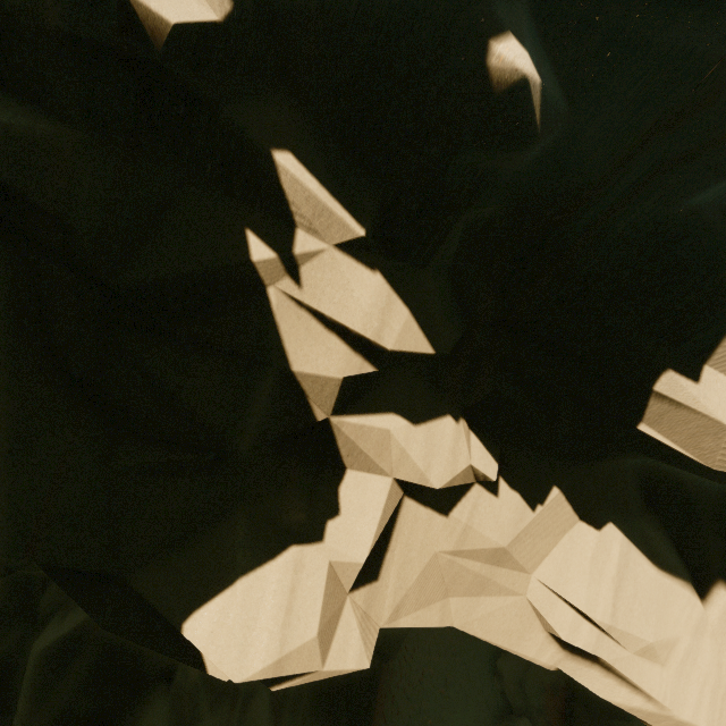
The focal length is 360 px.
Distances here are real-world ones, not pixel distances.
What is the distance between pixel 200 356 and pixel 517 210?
2945mm

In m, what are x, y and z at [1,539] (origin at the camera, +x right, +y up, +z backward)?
(-2.90, -1.42, -2.91)

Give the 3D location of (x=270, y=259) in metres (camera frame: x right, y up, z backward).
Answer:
(-0.71, 0.79, -2.78)

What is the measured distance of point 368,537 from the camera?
388 centimetres

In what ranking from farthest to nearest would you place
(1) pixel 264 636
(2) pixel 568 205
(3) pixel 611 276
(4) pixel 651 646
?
1. (4) pixel 651 646
2. (1) pixel 264 636
3. (3) pixel 611 276
4. (2) pixel 568 205

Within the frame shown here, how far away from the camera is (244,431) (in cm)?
300

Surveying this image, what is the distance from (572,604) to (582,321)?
4.07 m

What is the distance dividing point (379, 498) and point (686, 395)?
10.2ft

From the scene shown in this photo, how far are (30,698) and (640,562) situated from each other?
10.3 metres

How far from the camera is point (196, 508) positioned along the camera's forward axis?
136 inches

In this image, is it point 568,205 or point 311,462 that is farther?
point 311,462

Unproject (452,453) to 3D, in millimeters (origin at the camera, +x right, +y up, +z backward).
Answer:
(978, -991, -3988)

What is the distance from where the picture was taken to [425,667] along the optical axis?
17.3 meters

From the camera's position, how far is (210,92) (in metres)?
2.36

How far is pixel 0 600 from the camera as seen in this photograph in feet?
26.5

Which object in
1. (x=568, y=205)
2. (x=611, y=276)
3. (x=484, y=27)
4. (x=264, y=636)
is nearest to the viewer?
(x=484, y=27)

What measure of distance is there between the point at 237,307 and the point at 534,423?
343 cm

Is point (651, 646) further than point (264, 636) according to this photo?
Yes

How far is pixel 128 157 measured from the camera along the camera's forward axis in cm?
254

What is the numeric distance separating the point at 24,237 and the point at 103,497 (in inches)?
86.0

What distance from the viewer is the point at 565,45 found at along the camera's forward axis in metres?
2.03

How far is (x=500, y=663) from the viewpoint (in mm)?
18281

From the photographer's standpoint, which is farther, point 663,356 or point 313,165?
point 663,356
